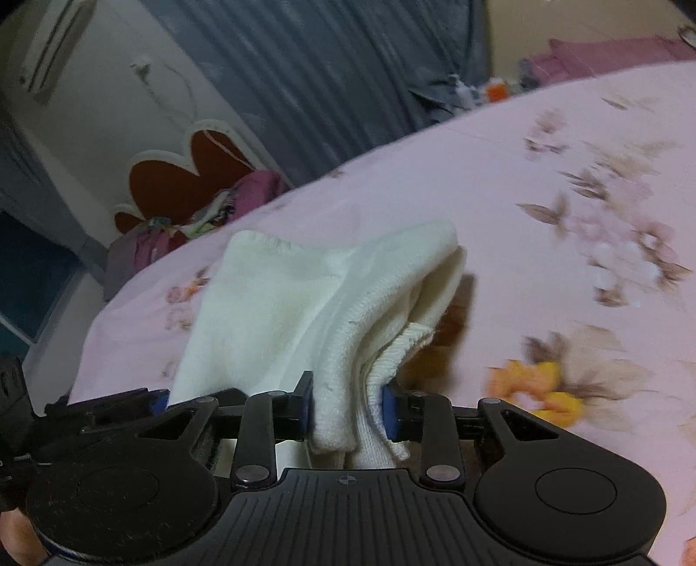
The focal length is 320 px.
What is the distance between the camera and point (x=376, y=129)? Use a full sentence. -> Seen from the camera, point (x=376, y=129) lies at a depth of 53.6 inches.
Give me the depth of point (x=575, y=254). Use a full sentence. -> The range from the camera to point (x=575, y=254) is 8.2 inches.
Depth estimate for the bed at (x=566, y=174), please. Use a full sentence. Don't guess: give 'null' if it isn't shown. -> The camera sees the bed at (x=566, y=174) at a depth of 9.8 inches.
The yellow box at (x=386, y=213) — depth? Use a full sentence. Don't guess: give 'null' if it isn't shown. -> null
